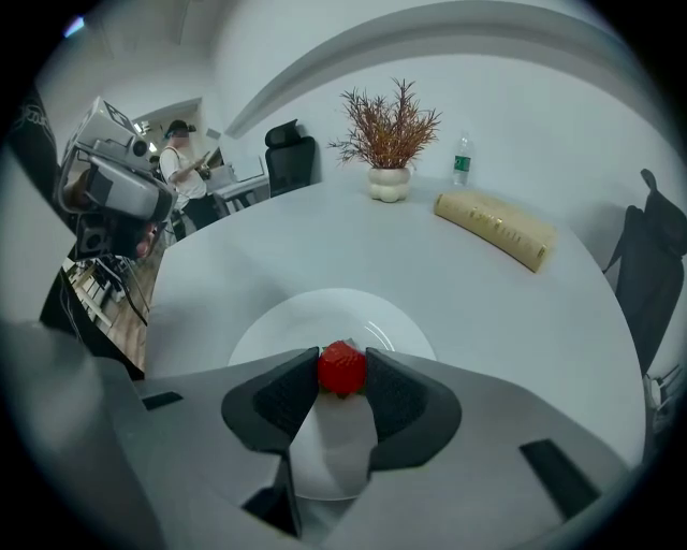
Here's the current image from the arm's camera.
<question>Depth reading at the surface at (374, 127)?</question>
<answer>~10.5 inches</answer>
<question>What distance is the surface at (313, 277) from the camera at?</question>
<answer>~7.4 inches</answer>
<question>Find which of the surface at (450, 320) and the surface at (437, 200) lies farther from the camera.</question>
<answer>the surface at (437, 200)</answer>
